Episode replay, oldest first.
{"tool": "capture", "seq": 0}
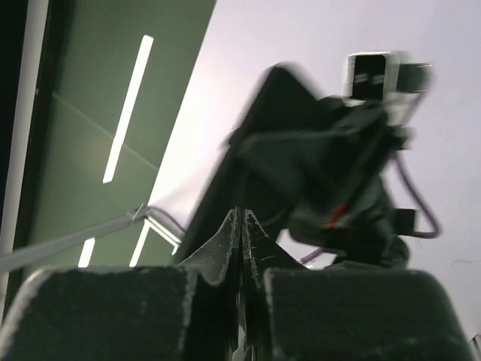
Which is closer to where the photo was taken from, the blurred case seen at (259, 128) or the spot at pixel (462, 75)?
the blurred case seen at (259, 128)

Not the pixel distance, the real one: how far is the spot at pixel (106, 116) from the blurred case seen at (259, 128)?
155.9 cm

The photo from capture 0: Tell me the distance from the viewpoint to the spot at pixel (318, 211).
20.5 cm

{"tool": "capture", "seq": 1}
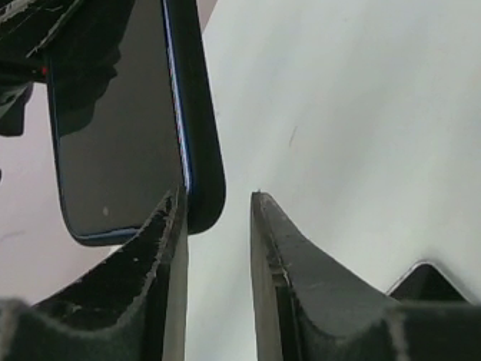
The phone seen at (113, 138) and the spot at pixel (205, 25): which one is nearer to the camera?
the phone seen at (113, 138)

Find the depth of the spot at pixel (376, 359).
4.0 cm

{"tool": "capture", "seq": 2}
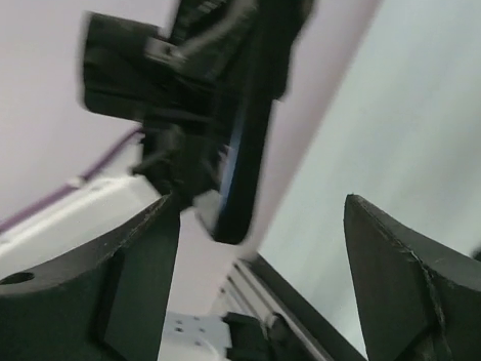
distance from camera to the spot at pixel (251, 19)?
15.2 cm

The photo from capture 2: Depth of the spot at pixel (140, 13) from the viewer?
65.5 cm

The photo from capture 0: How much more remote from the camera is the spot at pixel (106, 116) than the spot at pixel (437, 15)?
95.9 cm

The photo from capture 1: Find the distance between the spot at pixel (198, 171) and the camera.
14.8 cm

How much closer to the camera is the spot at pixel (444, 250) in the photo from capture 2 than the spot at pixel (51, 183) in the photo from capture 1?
65.4 cm

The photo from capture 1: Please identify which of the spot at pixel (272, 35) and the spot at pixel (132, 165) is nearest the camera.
the spot at pixel (132, 165)

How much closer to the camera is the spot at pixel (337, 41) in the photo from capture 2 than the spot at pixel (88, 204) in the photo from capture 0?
94.1 cm

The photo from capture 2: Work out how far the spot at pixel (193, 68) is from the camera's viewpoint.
20.9 cm

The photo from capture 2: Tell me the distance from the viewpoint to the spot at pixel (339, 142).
70.4 cm

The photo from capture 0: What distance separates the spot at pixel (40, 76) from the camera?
174.1 cm

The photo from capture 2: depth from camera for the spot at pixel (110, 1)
63.5 cm

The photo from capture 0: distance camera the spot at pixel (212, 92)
81.2 cm

